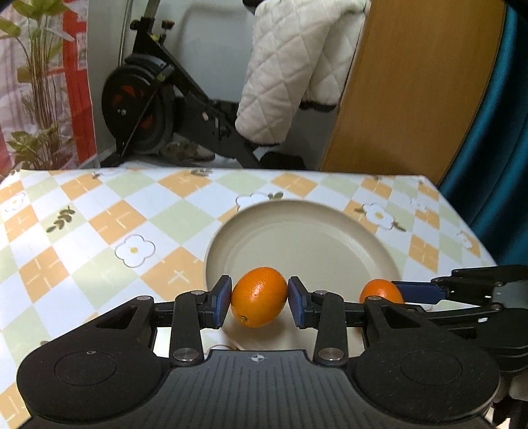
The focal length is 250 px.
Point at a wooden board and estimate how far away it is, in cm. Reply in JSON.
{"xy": [420, 72], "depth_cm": 35.7}
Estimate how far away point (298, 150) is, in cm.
121.2
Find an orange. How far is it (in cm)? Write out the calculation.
Position in the image: (259, 295)
Opposite edges: (234, 316), (283, 277)
Span in the image = √((283 − 234)² + (316 − 277)²) = 63 px
Physical span ≈ 3.9 cm
Depth = focal length × physical span / span in the image = 250 × 3.9 / 63 = 15.5 cm
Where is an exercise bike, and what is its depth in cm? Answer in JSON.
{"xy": [144, 111], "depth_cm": 92.6}
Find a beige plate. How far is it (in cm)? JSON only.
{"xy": [312, 242], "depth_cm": 26.8}
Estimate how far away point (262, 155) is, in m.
1.223
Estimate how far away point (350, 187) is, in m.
0.381
